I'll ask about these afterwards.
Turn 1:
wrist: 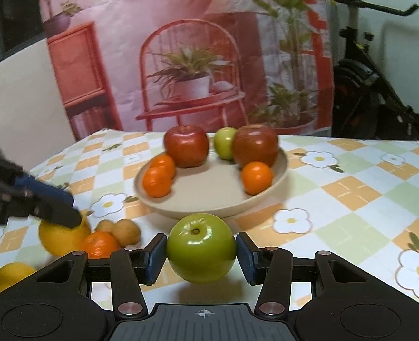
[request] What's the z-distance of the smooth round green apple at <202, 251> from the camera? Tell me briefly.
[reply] I'd estimate 12.6 centimetres.
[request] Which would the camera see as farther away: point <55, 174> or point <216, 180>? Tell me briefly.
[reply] My answer is point <55, 174>.
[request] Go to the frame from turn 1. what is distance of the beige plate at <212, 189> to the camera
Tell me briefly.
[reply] Somewhere near 28.9 centimetres.
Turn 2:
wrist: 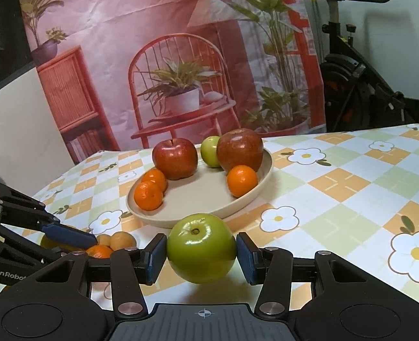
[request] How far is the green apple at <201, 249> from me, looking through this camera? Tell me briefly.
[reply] 12.6 centimetres or so.
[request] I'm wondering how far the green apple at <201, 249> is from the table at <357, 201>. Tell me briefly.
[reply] Roughly 17.6 centimetres in a straight line.
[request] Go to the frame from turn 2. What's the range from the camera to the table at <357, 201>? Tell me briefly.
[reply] Its depth is about 20.9 centimetres.
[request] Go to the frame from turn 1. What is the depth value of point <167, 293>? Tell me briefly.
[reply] Maybe 17.0 centimetres.
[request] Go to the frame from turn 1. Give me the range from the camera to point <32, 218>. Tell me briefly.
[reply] Roughly 29.9 centimetres from the viewpoint.
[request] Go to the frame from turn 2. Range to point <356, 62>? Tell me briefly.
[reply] Estimated at 91.1 centimetres.
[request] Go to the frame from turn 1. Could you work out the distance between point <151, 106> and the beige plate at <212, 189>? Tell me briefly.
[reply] The distance is about 72.3 centimetres.
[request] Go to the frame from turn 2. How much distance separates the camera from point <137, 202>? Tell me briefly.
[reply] Around 28.6 centimetres.
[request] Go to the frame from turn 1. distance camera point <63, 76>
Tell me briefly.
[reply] Roughly 75.3 centimetres.
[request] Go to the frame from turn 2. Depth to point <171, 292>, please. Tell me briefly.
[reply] Roughly 17.8 centimetres.
